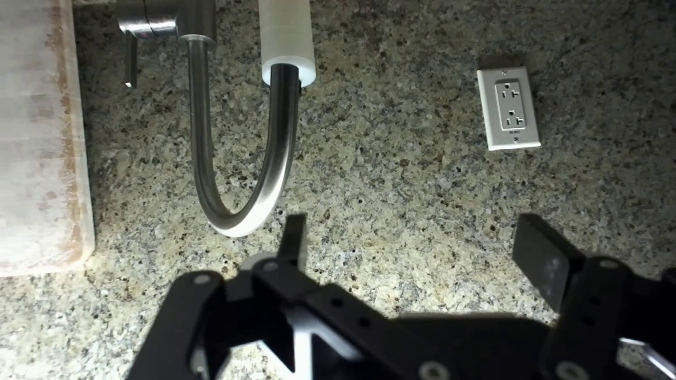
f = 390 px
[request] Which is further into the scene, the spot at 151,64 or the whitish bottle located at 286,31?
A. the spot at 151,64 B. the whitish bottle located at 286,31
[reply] A
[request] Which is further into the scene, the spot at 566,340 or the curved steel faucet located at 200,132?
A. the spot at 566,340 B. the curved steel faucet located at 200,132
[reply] B
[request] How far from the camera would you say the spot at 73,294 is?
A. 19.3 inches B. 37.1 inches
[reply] A
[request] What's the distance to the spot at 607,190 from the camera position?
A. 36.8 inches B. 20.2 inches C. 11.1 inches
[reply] B
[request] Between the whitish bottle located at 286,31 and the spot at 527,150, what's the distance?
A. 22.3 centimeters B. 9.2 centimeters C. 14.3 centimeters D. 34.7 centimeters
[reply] D
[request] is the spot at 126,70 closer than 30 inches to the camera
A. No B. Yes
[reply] B
